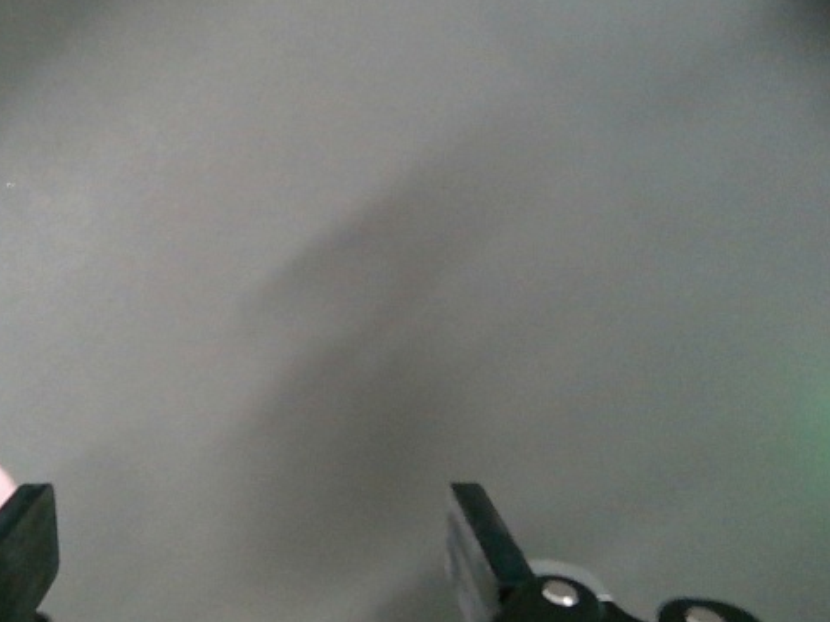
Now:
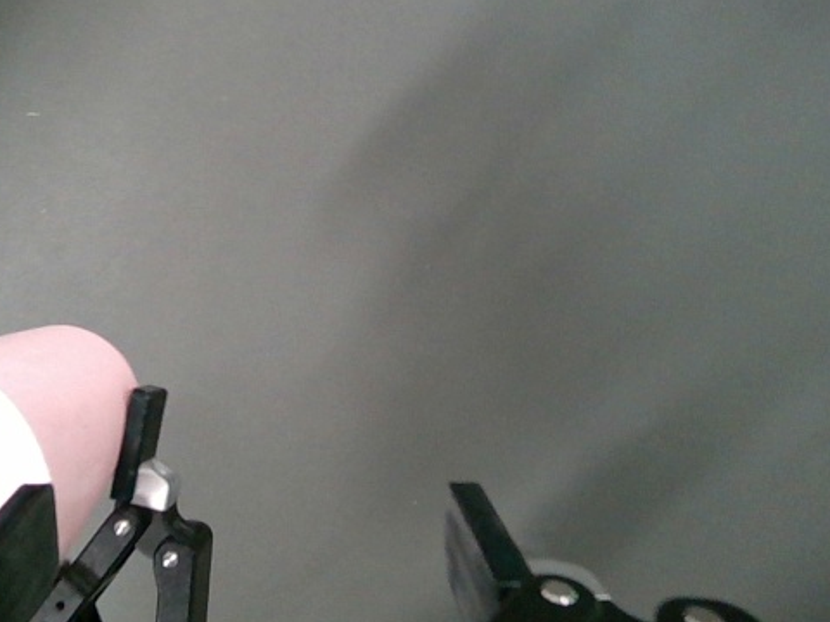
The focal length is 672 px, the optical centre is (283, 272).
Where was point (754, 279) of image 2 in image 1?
[598, 441]
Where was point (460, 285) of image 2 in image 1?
[350, 398]
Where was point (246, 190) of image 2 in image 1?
[181, 284]
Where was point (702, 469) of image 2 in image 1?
hidden
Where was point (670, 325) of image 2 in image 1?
[521, 466]
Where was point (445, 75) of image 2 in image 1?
[364, 224]
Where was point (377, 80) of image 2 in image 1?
[307, 217]
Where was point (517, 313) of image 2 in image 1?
[395, 431]
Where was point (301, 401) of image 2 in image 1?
[199, 467]
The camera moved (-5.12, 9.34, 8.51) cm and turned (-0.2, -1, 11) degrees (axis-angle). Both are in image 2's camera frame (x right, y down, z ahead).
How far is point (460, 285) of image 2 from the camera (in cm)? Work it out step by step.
Same point in image 1: (350, 398)
Lens distortion: small
Corrected for the turn = (350, 398) rotated by (0.2, 1, -11) degrees = (384, 380)
Disparity in y = 380 - 285 = 95 px
Pixels from centre = 380 - 272 = 108 px
Depth = (focal length * move down - pixels from centre * move ahead) / disparity = (672 * 9.34 - 108 * 8.51) / 95 = (6276.48 - 919.08) / 95 = 5357.4 / 95 = 56.4 cm
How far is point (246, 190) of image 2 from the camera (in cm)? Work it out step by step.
Same point in image 1: (181, 284)
Lens distortion: small
Corrected for the turn = (181, 284) rotated by (0.2, 1, -11) degrees = (197, 300)
Disparity in y = 300 - 190 = 110 px
Pixels from centre = 300 - 272 = 28 px
Depth = (focal length * move down - pixels from centre * move ahead) / disparity = (672 * 9.34 - 28 * 8.51) / 110 = (6276.48 - 238.28) / 110 = 6038.2 / 110 = 54.9 cm
